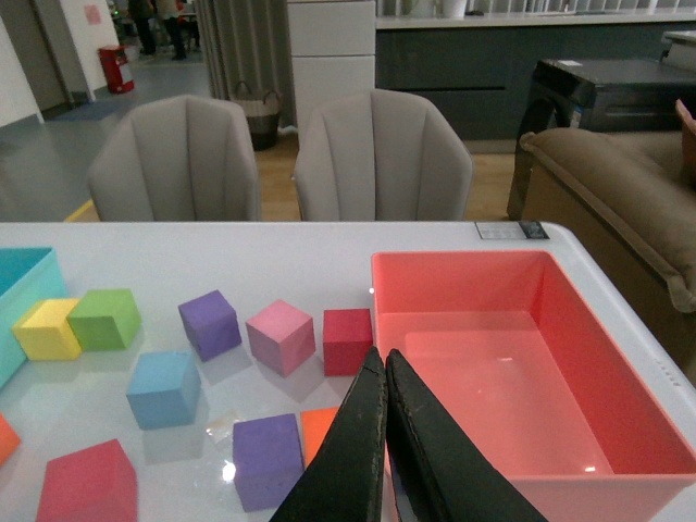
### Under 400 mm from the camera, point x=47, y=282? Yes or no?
no

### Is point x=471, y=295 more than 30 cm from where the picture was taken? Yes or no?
yes

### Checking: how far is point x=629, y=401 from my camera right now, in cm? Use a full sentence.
In camera coordinates, point x=629, y=401 has a depth of 41.3 cm.

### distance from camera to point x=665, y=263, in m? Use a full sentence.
The range from the camera to point x=665, y=263 is 0.937 m.

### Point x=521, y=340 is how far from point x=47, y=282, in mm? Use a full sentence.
Taking depth into account, point x=47, y=282 and point x=521, y=340 are 677 mm apart.

